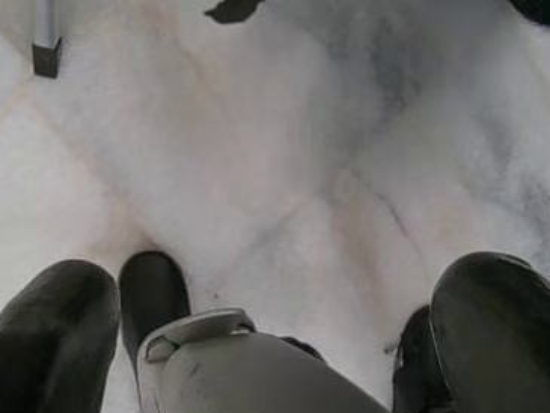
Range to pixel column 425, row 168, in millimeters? 684 millimeters or so.
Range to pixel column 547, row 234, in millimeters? 718 millimeters or so.
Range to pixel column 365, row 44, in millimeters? 670 millimeters or so.
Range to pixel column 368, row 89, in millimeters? 671 millimeters or so.
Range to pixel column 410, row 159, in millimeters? 680 millimeters or so.
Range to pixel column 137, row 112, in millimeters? 617 millimeters or so.
